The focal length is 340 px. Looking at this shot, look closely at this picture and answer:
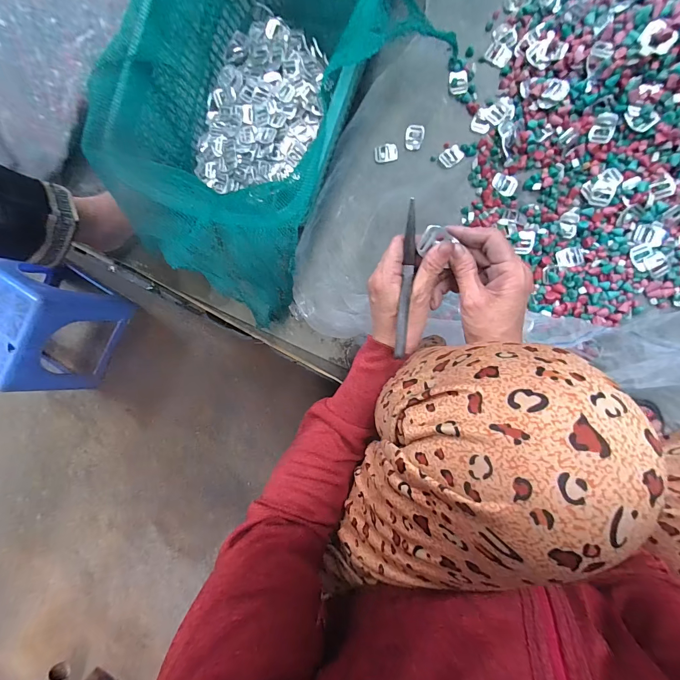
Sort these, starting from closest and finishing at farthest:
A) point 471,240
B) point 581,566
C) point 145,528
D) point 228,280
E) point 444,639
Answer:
point 581,566, point 444,639, point 471,240, point 228,280, point 145,528

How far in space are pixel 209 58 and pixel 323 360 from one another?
571 millimetres

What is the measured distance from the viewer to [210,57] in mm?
600

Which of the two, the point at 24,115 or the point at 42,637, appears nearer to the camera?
the point at 24,115

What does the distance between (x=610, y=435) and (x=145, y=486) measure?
97.4 centimetres

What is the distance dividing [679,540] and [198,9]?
2.998 feet

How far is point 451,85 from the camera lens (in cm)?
56.7

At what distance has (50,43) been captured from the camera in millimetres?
659

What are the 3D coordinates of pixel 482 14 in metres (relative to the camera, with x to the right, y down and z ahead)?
(0.235, -0.537, 0.558)

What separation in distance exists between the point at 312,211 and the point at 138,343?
585 mm

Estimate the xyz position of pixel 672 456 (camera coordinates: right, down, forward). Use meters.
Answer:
(0.280, 0.098, 0.284)

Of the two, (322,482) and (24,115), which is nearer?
(322,482)

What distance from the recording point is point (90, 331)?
2.823ft

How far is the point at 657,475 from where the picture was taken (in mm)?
135

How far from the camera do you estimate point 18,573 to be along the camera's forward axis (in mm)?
940

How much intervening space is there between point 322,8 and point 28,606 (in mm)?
1581

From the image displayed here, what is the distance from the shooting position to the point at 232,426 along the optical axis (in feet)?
2.620

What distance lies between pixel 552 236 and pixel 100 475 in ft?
3.715

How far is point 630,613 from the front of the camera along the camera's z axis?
0.226m

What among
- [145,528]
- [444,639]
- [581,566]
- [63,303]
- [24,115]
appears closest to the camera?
[581,566]

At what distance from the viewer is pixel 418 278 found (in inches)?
11.71

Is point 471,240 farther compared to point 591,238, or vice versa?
point 591,238

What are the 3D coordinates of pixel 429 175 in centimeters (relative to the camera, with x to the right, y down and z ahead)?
(15.3, -28.2, 57.7)
